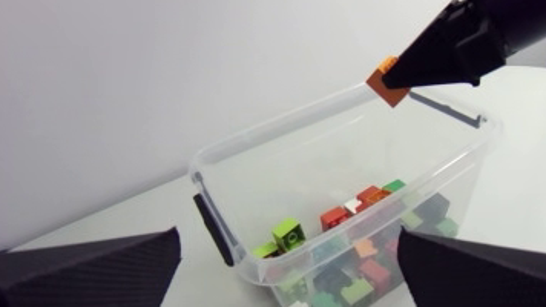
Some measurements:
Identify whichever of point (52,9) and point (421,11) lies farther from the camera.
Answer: Point (421,11)
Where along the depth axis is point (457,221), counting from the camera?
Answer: 14.1 in
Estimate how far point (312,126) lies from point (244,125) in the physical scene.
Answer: 11.6 in
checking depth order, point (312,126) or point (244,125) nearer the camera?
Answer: Point (312,126)
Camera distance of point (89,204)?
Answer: 24.3 in
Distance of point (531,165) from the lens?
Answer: 18.2 in
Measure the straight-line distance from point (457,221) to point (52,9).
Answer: 25.8 in
